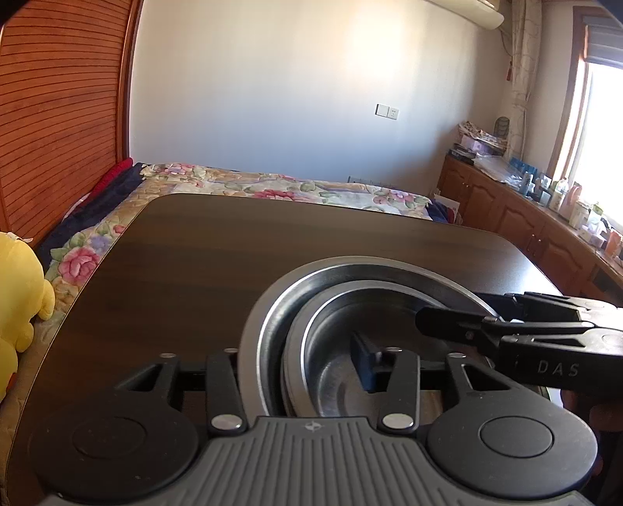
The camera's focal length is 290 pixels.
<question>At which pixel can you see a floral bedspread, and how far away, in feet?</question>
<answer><272, 187>, 4 feet</answer>
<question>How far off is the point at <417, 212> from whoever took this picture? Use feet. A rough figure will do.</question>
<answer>4 feet, roughly.</answer>
